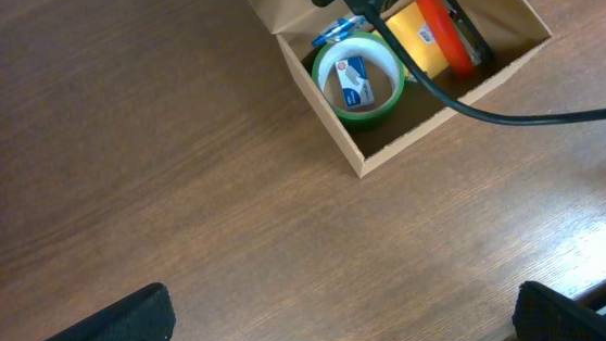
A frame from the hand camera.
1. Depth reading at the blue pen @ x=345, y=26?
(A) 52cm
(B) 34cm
B
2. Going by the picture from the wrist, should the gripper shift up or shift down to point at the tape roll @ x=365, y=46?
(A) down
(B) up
B
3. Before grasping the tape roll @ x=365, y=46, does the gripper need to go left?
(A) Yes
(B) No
B
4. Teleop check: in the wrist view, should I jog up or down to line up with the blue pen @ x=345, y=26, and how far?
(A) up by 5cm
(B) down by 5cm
A
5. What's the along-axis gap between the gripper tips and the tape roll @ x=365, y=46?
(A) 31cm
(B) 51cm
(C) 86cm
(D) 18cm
A
